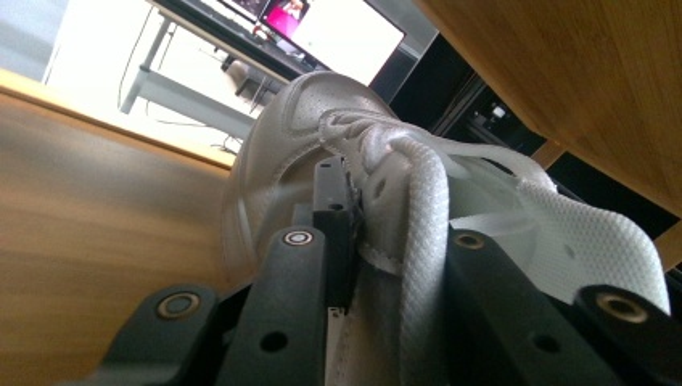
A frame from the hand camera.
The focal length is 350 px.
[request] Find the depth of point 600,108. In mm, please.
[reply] I'd say 200 millimeters.
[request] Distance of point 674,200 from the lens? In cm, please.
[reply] It's 25.1 centimeters away.
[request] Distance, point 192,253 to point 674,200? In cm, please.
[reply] It's about 32.6 centimeters.
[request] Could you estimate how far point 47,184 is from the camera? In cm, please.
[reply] That's 15.4 centimeters.
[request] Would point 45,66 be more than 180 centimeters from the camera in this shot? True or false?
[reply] False.
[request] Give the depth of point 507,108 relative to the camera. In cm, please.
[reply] Its depth is about 136.0 centimeters.
